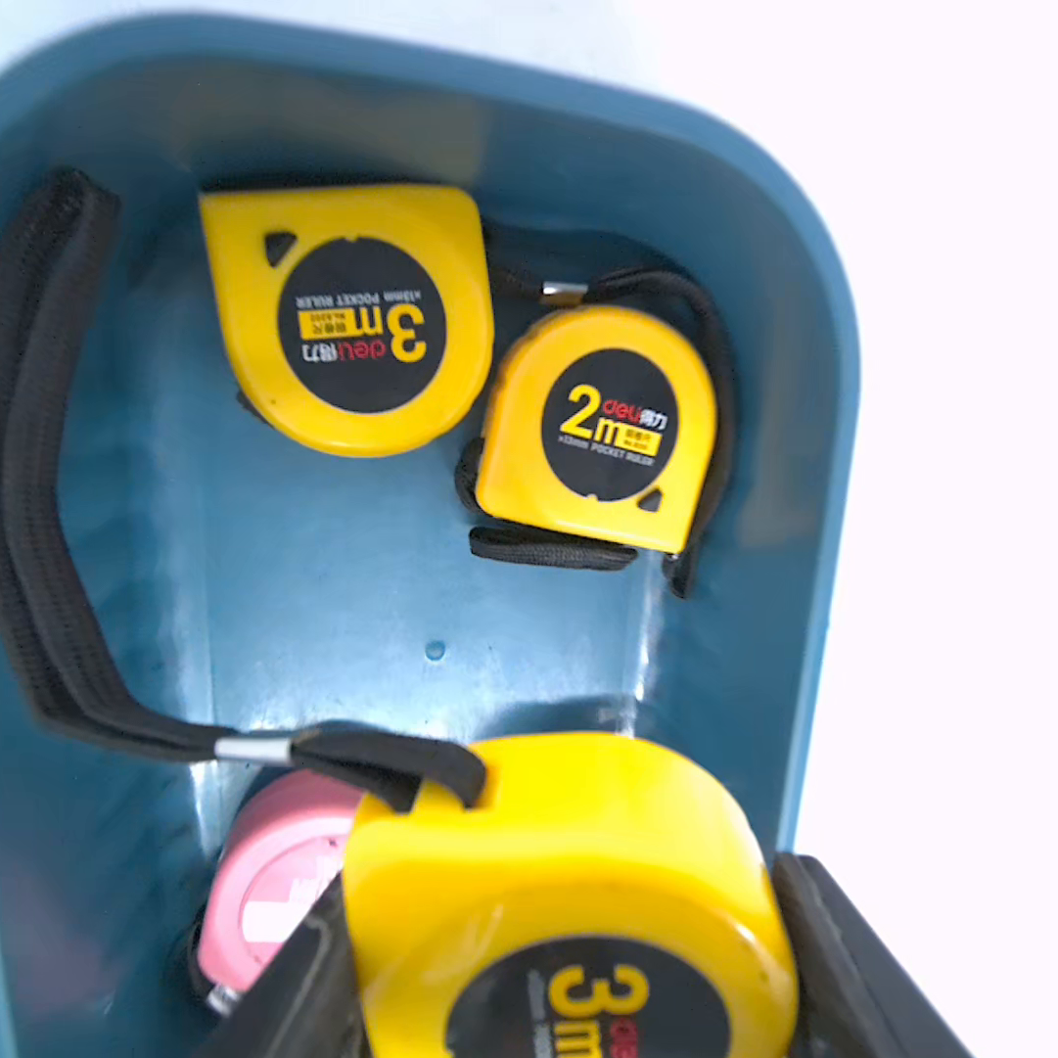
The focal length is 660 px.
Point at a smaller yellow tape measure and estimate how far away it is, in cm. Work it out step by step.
Location: (348, 270)
Endpoints: (222, 328), (492, 315)
Apparent size = sqrt((492 - 222)**2 + (328 - 315)**2) = 270 px
Actual size ~ 5.6 cm
Depth = focal length * actual size / apparent size = 660 * 5.6 / 270 = 13.7 cm
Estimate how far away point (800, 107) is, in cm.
18.4
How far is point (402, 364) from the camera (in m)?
0.14
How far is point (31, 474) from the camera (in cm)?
10.6
